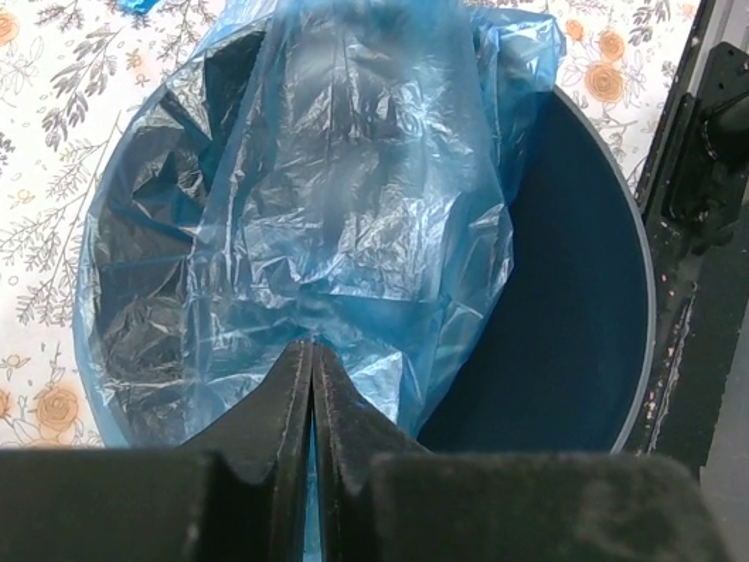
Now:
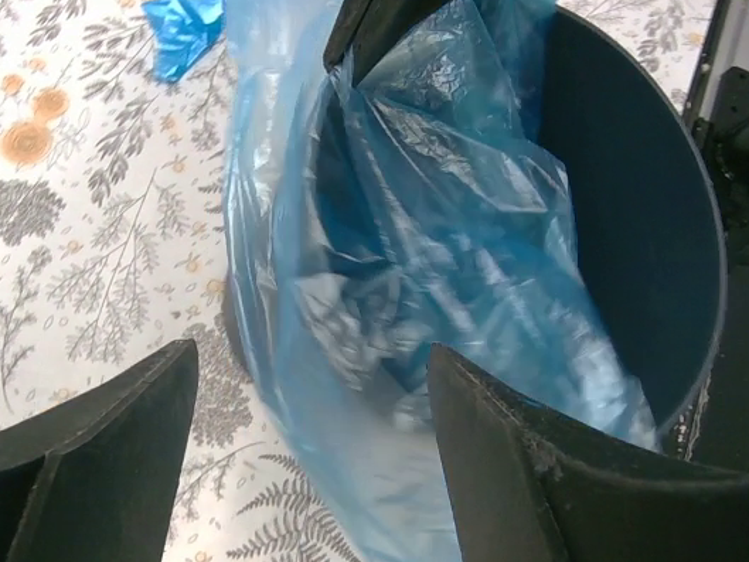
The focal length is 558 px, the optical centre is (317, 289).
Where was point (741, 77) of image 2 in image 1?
[729, 53]
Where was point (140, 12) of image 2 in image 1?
out of view
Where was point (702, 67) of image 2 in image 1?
[692, 40]
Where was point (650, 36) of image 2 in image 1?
[646, 3]
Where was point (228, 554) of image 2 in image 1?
hidden
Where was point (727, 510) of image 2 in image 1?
on the gripper
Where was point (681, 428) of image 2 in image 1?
[651, 405]
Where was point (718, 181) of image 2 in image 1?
[701, 160]
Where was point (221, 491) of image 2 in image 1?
hidden
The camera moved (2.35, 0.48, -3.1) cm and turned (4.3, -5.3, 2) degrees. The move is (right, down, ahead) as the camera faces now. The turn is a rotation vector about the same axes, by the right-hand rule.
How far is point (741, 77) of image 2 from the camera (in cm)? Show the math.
Match in image 1: (729, 53)
Lens distortion: small
Corrected for the turn = (729, 53) rotated by (-4.3, 5.3, -2) degrees = (792, 70)
Shift in x = 792 - 741 = 51 px
Pixels from centre = 792 - 317 = 475 px
Depth = (focal length · move right - pixels from centre · move ahead) / shift = (558 · 2.35 - 475 · (-3.1)) / 51 = (1311.3 - (-1472.5)) / 51 = 2783.8 / 51 = 54.6 cm
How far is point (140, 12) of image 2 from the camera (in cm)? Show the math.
Match in image 1: out of view, so can't triangulate
Depth ≈ 50.1 cm
